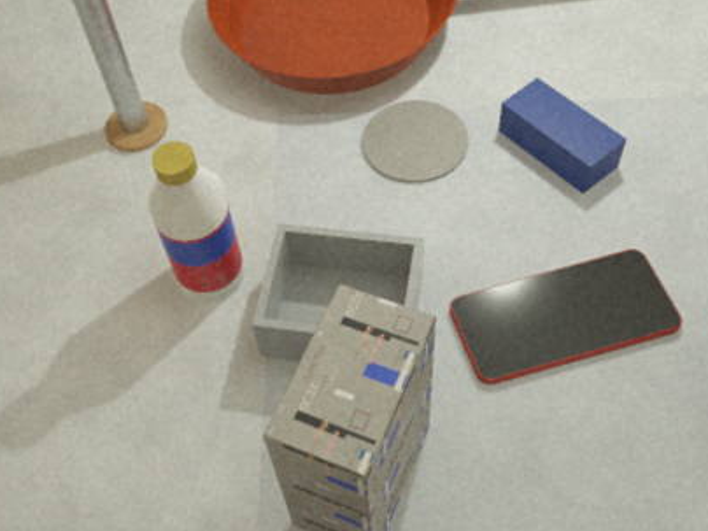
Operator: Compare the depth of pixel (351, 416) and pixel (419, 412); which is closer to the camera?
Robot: Pixel (351, 416).
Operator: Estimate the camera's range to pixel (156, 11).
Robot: About 91.2 cm.
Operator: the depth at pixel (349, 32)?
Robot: About 87.3 cm.
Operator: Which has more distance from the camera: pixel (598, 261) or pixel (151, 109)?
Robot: Pixel (151, 109).
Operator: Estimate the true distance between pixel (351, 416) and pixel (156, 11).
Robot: About 58.7 cm.
